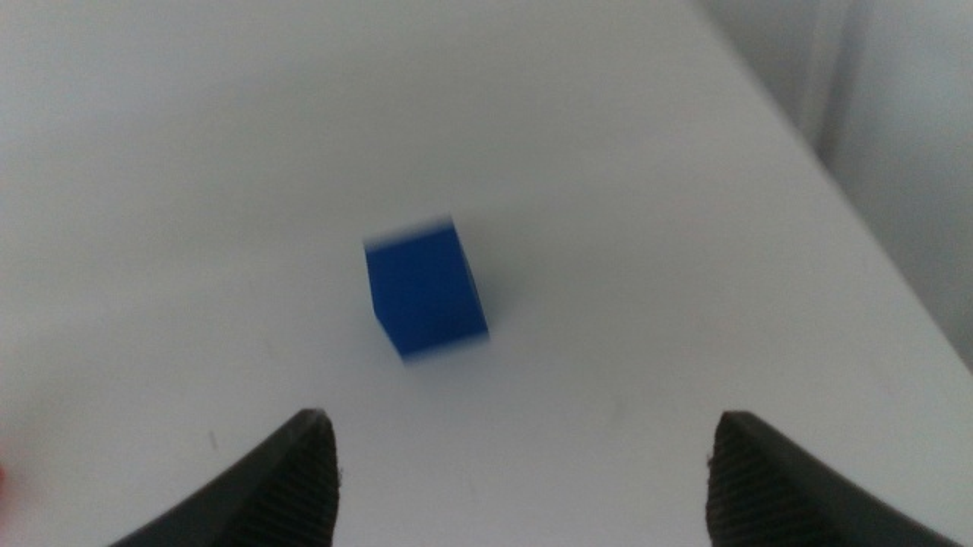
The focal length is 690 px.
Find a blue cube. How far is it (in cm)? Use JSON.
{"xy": [426, 289], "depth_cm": 34.3}
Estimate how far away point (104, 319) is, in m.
0.445
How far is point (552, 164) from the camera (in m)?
0.451
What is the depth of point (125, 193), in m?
0.527
